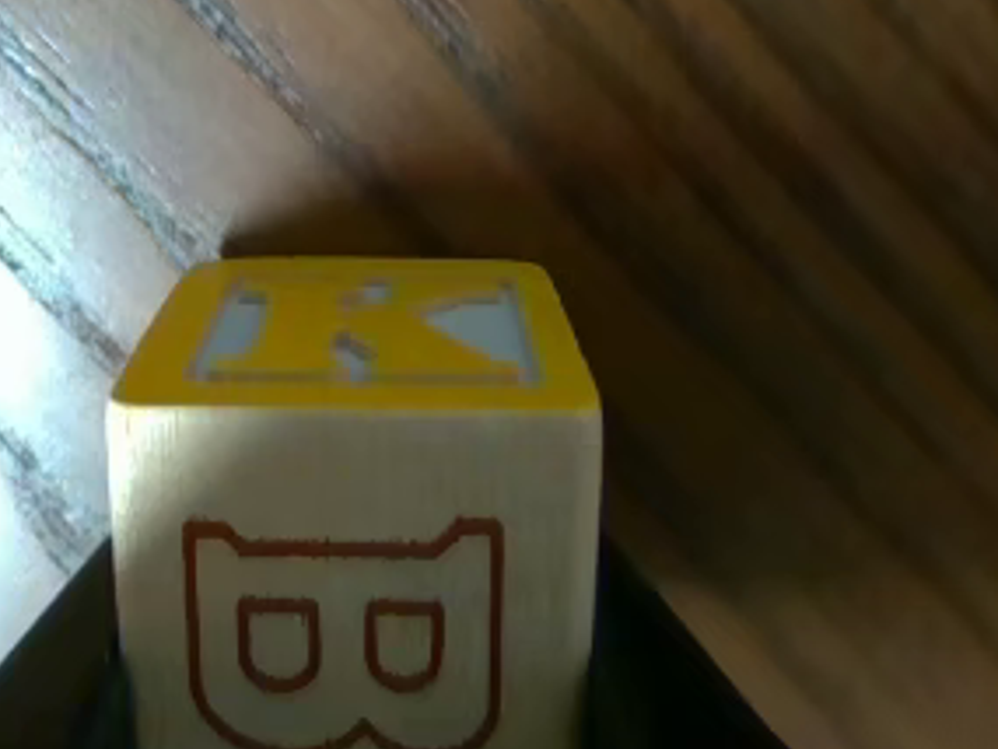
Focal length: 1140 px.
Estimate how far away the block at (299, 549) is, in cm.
7.2
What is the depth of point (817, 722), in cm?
10.6
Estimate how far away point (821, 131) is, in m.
0.092
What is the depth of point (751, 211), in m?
0.094
